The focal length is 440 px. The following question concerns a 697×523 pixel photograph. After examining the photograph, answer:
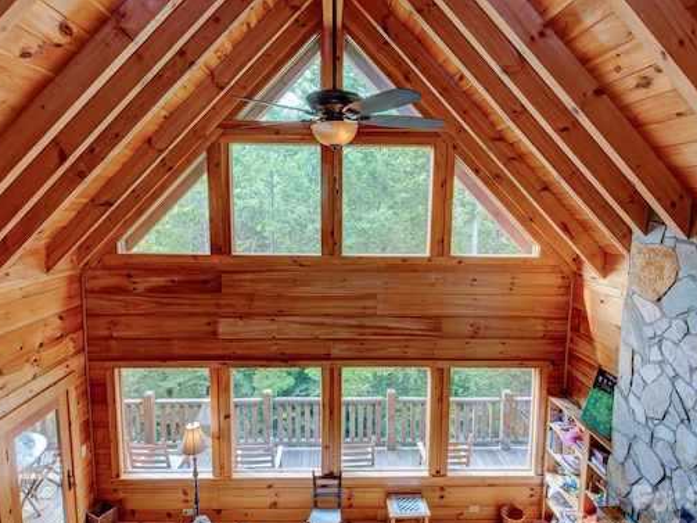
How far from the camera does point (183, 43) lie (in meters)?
2.86

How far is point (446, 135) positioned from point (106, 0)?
11.1 ft

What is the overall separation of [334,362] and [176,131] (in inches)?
115

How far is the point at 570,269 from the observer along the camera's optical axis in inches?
199

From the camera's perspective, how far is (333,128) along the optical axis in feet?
7.98

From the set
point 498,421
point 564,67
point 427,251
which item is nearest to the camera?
point 564,67

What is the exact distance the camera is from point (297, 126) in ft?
15.5

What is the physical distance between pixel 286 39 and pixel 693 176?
3.44 m

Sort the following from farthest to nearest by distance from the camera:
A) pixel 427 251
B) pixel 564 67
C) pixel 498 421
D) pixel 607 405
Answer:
pixel 498 421 > pixel 427 251 > pixel 607 405 > pixel 564 67

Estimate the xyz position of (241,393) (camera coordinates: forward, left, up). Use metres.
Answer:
(5.23, 1.29, -1.59)

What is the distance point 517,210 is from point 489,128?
1.19m

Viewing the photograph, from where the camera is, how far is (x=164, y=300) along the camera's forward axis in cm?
485

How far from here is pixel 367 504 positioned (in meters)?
5.09

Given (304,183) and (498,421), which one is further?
(498,421)

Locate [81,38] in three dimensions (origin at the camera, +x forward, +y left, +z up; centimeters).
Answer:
(233, 143, 119)

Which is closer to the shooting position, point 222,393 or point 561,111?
point 561,111

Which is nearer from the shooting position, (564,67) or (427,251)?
(564,67)

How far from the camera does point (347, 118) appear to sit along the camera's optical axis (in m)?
2.52

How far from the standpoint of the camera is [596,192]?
3.58 meters

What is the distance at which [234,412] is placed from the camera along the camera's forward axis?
5.22 metres

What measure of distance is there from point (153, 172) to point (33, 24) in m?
2.39

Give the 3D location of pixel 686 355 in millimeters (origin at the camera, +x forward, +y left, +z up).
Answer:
(3139, -2342, -657)

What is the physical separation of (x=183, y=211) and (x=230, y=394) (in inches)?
84.9
